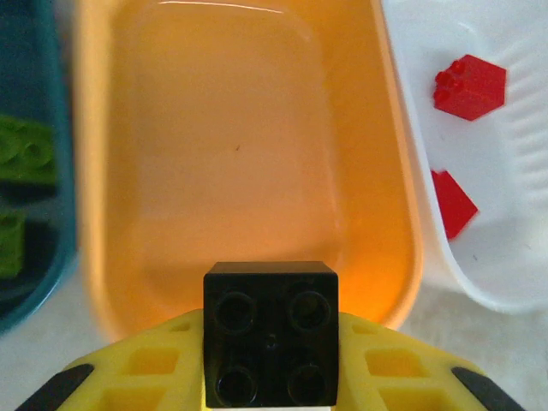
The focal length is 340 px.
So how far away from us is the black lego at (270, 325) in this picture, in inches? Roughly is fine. Somewhere near 3 in.
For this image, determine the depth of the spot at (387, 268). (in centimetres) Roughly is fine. Close to 19 cm.
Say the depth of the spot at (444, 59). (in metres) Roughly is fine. Close to 0.28 m.
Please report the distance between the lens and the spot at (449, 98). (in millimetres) Close to 260 mm.
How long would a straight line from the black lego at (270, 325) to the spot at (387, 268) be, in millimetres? They're about 135 mm apart.
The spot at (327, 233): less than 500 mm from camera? yes
